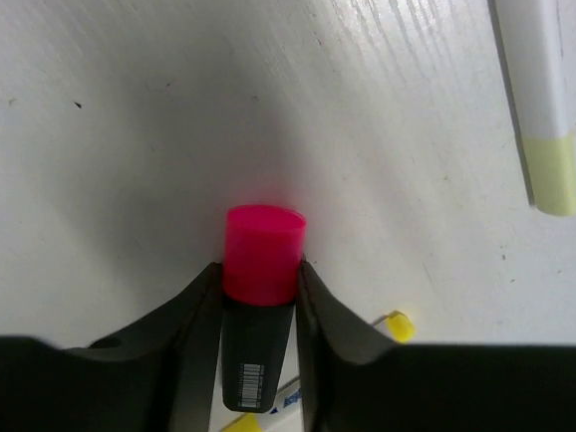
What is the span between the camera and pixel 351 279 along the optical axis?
15.1 cm

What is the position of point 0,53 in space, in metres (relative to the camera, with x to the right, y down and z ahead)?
(-0.078, -0.044, 0.105)

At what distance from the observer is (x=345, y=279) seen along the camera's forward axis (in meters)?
0.15

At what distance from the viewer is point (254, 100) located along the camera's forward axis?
0.11 meters

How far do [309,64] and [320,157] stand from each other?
0.093 ft

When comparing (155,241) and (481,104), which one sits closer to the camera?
(481,104)

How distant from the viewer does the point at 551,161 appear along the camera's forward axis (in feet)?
0.40

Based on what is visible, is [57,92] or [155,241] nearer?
[57,92]

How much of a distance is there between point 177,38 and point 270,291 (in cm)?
7.9

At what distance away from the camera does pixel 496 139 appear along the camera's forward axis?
0.12 m

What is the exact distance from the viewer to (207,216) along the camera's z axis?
134mm

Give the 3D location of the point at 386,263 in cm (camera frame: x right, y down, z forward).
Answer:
(3.7, 1.8, 14.7)

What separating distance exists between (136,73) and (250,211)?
0.05 metres

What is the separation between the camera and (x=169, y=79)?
110 millimetres

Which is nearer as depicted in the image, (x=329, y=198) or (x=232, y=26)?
(x=232, y=26)

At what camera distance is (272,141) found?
0.396ft

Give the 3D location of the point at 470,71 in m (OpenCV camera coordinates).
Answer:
(0.052, -0.041, 0.112)

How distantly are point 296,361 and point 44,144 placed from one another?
0.13m

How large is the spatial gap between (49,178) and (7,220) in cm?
2.5

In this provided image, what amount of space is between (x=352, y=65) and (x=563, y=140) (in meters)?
0.07

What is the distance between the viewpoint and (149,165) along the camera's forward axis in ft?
0.40
